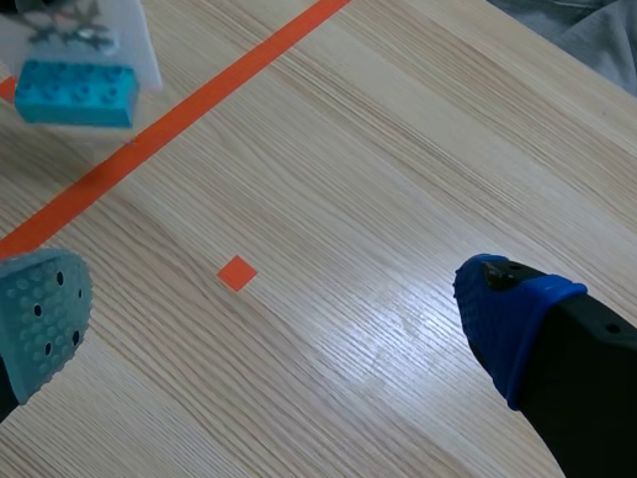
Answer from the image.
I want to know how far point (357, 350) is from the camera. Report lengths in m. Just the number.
0.313

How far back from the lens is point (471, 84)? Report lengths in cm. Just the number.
44.1

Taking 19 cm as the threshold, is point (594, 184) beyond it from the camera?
yes

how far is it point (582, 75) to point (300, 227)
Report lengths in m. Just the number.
0.338

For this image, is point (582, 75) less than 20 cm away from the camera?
no

